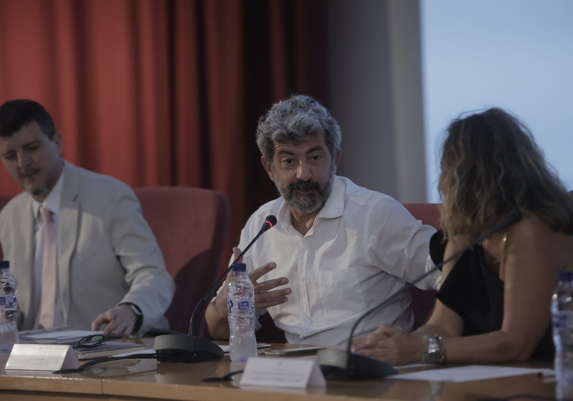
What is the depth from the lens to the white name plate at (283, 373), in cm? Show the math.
Edge pixels: (241, 376), (324, 379)
True size across the view ~ 15.7 cm
Size in the image = sqrt((324 - 241)**2 + (379 - 376)**2) = 83 px
Focal length ~ 2540 px
Distance from the camera = focal length * true size / size in the image = 2540 * 15.7 / 83 = 480.5 cm
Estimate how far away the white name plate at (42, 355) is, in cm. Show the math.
Edge pixels: (6, 360), (80, 363)
True size across the view ~ 14.7 cm
Size in the image = sqrt((80 - 6)**2 + (363 - 360)**2) = 74 px
Distance from the camera = focal length * true size / size in the image = 2540 * 14.7 / 74 = 504.6 cm
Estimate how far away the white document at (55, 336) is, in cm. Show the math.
Edge pixels: (19, 334), (101, 333)
True size across the view ~ 18.0 cm
Size in the image = sqrt((101 - 19)**2 + (334 - 333)**2) = 82 px
Distance from the camera = focal length * true size / size in the image = 2540 * 18.0 / 82 = 557.6 cm
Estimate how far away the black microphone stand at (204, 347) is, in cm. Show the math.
Edge pixels: (276, 222), (155, 355)
True size across the view ~ 36.2 cm
Size in the image = sqrt((276 - 155)**2 + (355 - 222)**2) = 180 px
Distance from the camera = focal length * true size / size in the image = 2540 * 36.2 / 180 = 510.8 cm
